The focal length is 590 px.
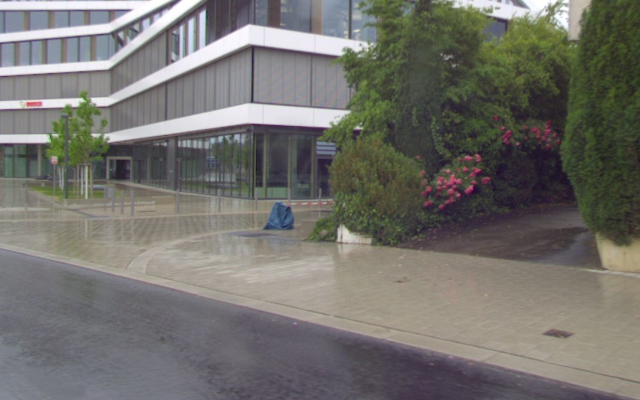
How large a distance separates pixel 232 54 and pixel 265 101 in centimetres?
377

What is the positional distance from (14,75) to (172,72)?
42.8 metres

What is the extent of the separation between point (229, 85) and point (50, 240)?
22.6 meters

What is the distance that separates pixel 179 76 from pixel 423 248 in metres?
36.7

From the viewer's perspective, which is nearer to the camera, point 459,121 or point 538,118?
point 459,121

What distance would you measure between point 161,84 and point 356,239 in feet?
134

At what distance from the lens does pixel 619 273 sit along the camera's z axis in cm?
779

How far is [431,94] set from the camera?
1255 cm

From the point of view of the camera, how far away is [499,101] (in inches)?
578

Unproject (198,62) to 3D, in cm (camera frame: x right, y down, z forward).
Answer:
(-814, -903, 4013)

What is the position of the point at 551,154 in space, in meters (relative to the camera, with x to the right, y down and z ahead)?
(6.61, -1.26, 16.23)

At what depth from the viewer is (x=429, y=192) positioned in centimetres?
1211

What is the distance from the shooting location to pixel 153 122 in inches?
2072

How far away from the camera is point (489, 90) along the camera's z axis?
13.9 m

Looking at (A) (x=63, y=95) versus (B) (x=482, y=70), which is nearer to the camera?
(B) (x=482, y=70)

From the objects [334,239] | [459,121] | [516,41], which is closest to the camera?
[334,239]

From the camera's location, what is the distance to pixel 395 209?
11.0 meters

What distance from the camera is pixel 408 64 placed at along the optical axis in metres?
12.7

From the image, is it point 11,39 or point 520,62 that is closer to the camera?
point 520,62

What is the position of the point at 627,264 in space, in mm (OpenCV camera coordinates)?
(4212, 868, 7766)

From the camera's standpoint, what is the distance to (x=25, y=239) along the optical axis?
14781mm

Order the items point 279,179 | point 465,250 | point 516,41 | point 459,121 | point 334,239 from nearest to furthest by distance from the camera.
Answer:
1. point 465,250
2. point 334,239
3. point 459,121
4. point 516,41
5. point 279,179

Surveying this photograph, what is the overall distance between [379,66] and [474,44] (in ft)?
7.96
